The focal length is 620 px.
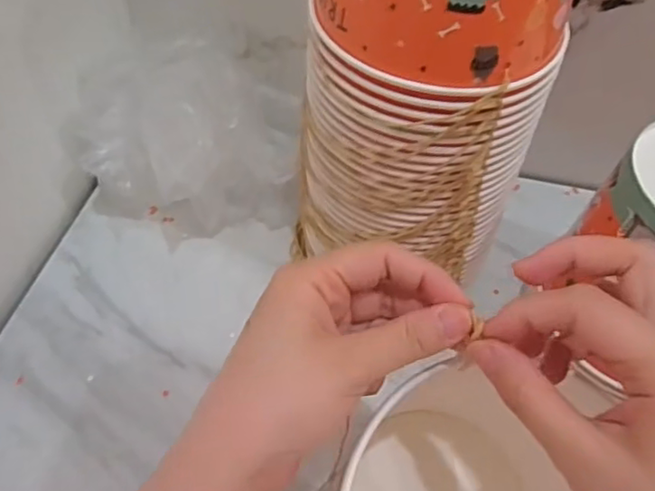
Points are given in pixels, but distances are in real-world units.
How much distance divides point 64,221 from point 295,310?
0.384m

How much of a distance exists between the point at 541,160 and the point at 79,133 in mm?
462

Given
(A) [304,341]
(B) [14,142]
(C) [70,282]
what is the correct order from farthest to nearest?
1. (C) [70,282]
2. (B) [14,142]
3. (A) [304,341]

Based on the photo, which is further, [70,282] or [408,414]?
[70,282]

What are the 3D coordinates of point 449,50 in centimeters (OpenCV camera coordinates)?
(6.5, -10.4, 33.5)

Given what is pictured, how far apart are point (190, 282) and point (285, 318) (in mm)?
305

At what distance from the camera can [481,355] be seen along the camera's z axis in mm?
268

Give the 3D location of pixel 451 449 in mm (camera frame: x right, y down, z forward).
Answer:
(81, 133, 407)

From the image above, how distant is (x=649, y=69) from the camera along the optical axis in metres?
0.529

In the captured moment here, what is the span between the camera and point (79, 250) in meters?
0.556

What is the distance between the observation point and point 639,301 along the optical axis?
253mm

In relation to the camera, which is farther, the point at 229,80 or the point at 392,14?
the point at 229,80

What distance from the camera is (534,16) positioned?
0.329 meters

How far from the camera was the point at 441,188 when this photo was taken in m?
0.407

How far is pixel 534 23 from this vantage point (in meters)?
0.333

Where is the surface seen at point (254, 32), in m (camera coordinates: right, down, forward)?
(-0.068, -0.198, 0.578)

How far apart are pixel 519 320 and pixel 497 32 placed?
159mm

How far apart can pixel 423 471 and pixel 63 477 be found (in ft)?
0.817

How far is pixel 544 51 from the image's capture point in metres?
0.354

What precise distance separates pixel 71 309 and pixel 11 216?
88 mm

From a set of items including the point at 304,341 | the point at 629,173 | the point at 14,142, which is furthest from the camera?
the point at 14,142

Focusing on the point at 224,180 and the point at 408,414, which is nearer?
the point at 408,414

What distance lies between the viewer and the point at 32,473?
0.433m
